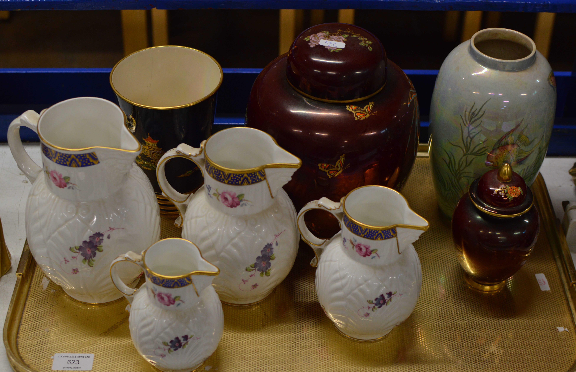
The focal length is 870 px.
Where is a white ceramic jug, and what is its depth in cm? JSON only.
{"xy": [84, 195], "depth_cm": 92.1}
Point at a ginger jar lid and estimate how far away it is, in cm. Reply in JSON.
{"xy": [337, 63], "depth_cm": 99.5}
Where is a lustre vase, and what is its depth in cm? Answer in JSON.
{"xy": [490, 111], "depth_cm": 104.6}
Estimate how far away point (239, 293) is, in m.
1.007
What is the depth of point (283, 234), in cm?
97.4
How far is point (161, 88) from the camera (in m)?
1.186
